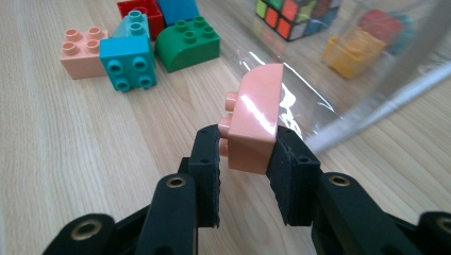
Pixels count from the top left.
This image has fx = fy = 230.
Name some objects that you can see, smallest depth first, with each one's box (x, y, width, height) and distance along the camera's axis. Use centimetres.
blue toy block: [100, 35, 57, 57], 15.4 cm
blue toy block: [112, 11, 39, 27], 16.7 cm
clear plastic container: [198, 0, 253, 153], 17.7 cm
green toy block: [155, 16, 65, 56], 17.8 cm
yellow toy block: [322, 27, 65, 52], 18.7 cm
red toy block: [358, 10, 45, 35], 19.1 cm

